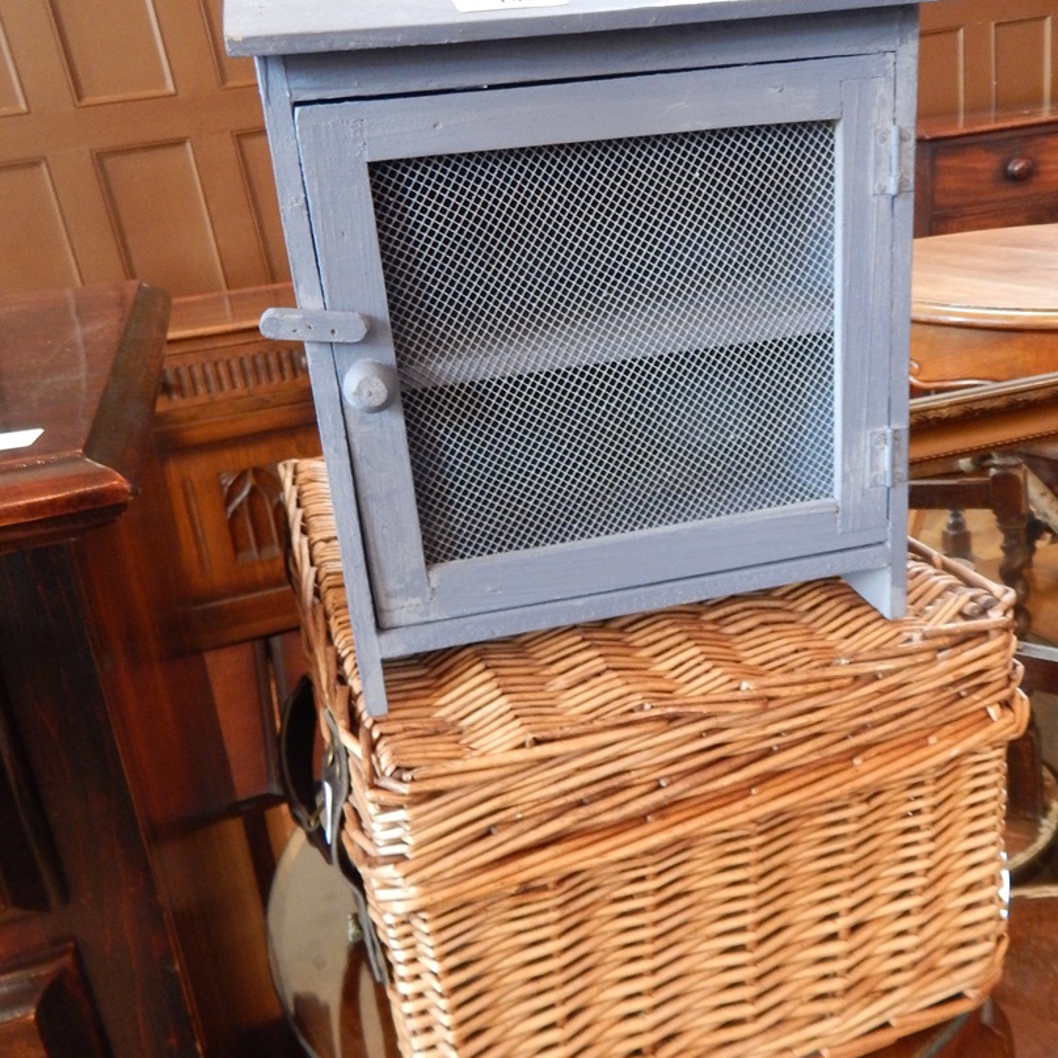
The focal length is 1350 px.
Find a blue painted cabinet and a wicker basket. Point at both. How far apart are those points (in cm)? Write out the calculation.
Blue painted cabinet: pixel (590, 245), depth ≈ 66.4 cm
Wicker basket: pixel (667, 844), depth ≈ 69.5 cm
Difference across the image ≈ 30.7 cm
Depth difference = 69.5 - 66.4 = 3.1 cm
Distance = √(difference across the image² + depth difference²) = √(30.7² + 3.1²) = 30.9 cm
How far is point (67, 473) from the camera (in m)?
0.61
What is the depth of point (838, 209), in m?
0.68
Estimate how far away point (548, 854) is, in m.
0.66
